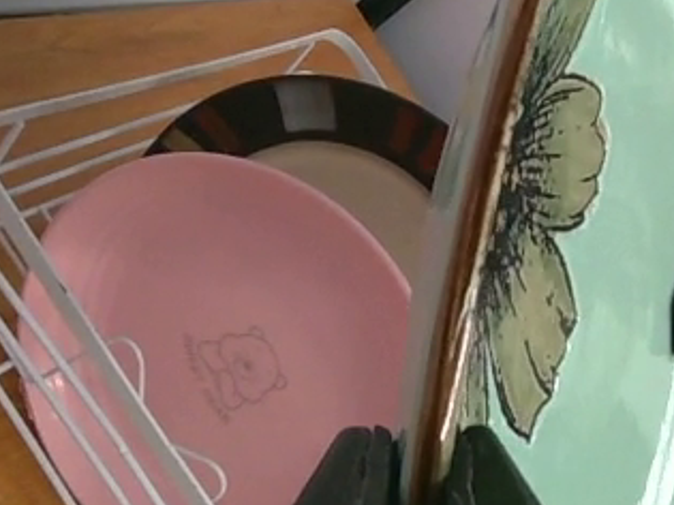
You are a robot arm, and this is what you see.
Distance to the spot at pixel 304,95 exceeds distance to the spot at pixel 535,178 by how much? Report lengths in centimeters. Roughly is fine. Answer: The spot at pixel 304,95 is farther by 25 centimetres.
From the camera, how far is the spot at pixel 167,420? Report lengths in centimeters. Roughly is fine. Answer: About 39 centimetres.
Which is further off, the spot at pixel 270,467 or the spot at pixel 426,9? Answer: The spot at pixel 426,9 is deeper.
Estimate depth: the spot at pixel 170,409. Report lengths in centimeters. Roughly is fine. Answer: The spot at pixel 170,409 sits about 39 centimetres away.
